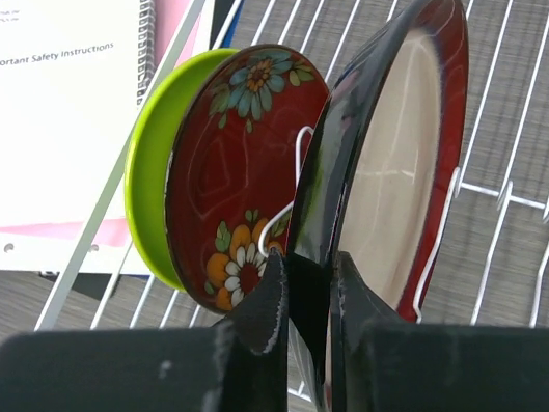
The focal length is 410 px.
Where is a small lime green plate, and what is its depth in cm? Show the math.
Pixel: (159, 121)
Edges: (145, 263), (192, 57)
Size in the image = sqrt((192 - 145)^2 + (263 - 57)^2) = 211 px
Physical size: about 10.8 cm
Depth = focal length * physical size / size in the image = 410 * 10.8 / 211 = 21.0 cm
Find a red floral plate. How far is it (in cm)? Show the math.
Pixel: (230, 173)
Edges: (190, 295), (276, 45)
Size in the image = sqrt((276 - 190)^2 + (295 - 45)^2) = 264 px
Physical size: about 14.1 cm
Depth = focal length * physical size / size in the image = 410 * 14.1 / 264 = 21.9 cm
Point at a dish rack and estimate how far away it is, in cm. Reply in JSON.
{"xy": [542, 246], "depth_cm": 28.8}
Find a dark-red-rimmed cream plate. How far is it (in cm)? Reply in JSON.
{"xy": [382, 159], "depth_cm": 20.4}
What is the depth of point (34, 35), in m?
0.377
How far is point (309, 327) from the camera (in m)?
0.122
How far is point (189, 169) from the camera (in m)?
0.199
